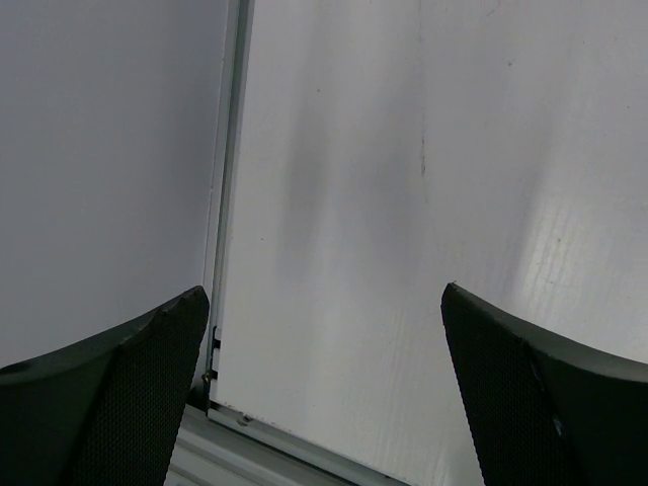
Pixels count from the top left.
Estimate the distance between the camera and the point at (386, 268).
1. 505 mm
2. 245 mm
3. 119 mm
2.
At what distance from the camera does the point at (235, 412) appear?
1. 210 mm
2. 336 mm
2.
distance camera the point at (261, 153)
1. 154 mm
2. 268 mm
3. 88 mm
2.
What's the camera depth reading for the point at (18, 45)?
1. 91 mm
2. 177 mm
2.
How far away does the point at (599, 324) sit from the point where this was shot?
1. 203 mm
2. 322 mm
1.
